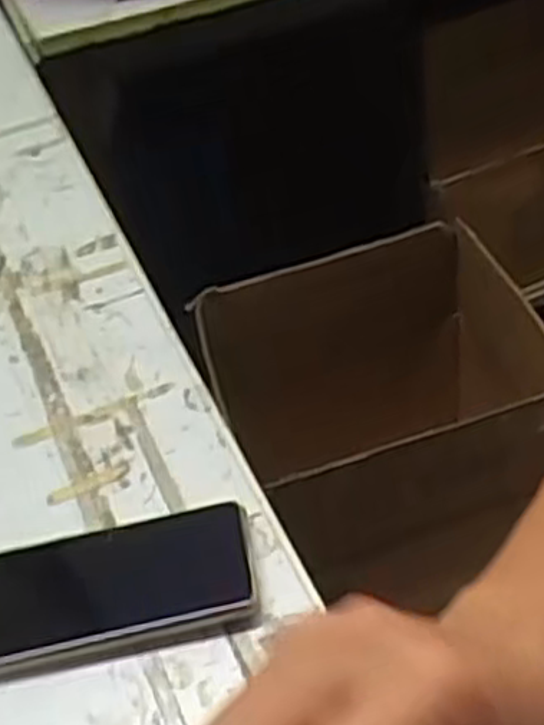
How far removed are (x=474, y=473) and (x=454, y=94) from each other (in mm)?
545

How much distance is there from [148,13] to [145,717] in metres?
0.727

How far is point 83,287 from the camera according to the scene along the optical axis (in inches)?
27.40

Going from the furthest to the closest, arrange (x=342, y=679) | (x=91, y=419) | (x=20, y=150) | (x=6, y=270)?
(x=20, y=150), (x=6, y=270), (x=91, y=419), (x=342, y=679)

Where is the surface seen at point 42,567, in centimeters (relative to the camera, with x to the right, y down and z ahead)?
(-12.7, 11.5, 52.0)

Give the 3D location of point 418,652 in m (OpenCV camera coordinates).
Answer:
(0.031, 0.063, 0.191)

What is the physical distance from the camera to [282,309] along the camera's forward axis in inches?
46.73

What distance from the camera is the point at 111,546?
1.707 ft

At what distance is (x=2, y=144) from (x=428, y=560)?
647 millimetres

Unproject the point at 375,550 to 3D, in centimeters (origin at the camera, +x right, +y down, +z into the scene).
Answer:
(12.1, 22.1, 106.0)

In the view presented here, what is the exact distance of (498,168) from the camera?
1.311 metres

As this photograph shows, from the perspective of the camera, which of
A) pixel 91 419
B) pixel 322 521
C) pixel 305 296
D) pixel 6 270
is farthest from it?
pixel 305 296

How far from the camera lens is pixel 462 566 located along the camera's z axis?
114.5 cm

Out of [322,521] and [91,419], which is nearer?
[91,419]

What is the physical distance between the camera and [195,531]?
0.521 meters

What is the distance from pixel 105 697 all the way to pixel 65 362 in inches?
10.03

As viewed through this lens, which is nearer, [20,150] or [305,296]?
[20,150]

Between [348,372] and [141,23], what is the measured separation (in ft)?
1.749

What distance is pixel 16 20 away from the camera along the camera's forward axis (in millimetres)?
991

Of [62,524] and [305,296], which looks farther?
[305,296]

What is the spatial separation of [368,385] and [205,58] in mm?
500

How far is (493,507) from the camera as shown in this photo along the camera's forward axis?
107.8 centimetres

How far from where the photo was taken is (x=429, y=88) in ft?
4.156
